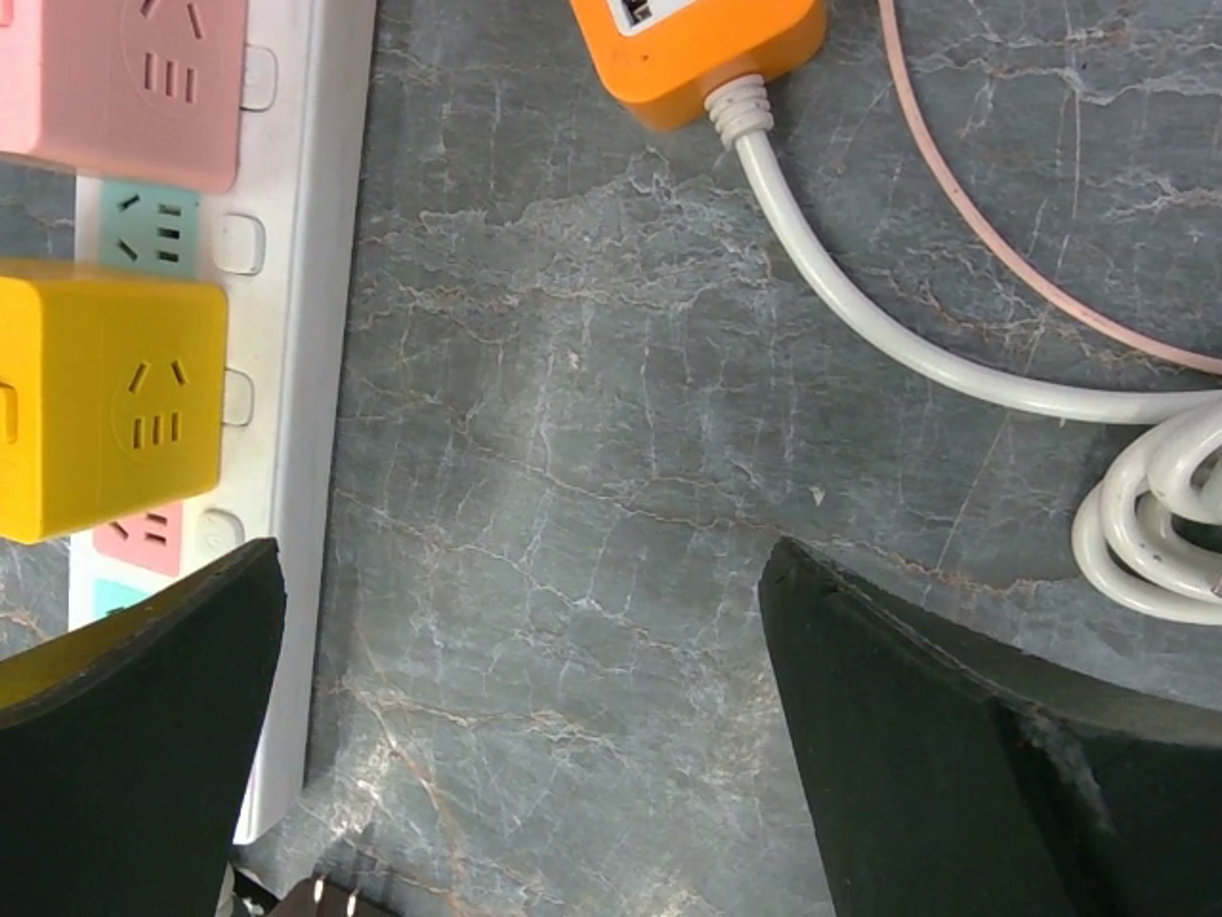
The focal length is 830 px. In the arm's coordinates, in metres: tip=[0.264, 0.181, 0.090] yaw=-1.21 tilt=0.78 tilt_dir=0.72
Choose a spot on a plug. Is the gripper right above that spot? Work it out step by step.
Plug: pixel (673, 46)
Where the gripper would land: (625, 475)
Error right in the picture ≈ 0.016 m
Error up in the picture ≈ 0.099 m
Picture right, in the arm's axes = (cos(yaw), sin(yaw)) = (cos(-1.21), sin(-1.21)) = (0.353, -0.936)
Picture up, in the arm's axes = (-sin(yaw), cos(yaw)) = (0.936, 0.353)
Move = error right × picture right + error up × picture up = 0.016 × (0.353, -0.936) + 0.099 × (0.936, 0.353) = (0.098, 0.020) m
Goal = tip + move = (0.264, 0.181) + (0.098, 0.020) = (0.362, 0.201) m
Length of the move = √(0.098² + 0.020²) = 0.100 m
Lined up (within 0.02 m)? 0.100 ≥ 0.02, so no
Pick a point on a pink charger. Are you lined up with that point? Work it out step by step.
Pink charger: pixel (77, 85)
Where the gripper would land: (625, 475)
Error right in the picture ≈ -0.096 m
Error up in the picture ≈ 0.089 m
Picture right, in the arm's axes = (cos(yaw), sin(yaw)) = (cos(-1.21), sin(-1.21)) = (0.353, -0.936)
Picture up, in the arm's axes = (-sin(yaw), cos(yaw)) = (0.936, 0.353)
Move = error right × picture right + error up × picture up = -0.096 × (0.353, -0.936) + 0.089 × (0.936, 0.353) = (0.049, 0.121) m
Goal = tip + move = (0.264, 0.181) + (0.049, 0.121) = (0.313, 0.302) m
Length of the move = √(0.049² + 0.121²) = 0.131 m
Lined up (within 0.02 m)? 0.131 ≥ 0.02, so no
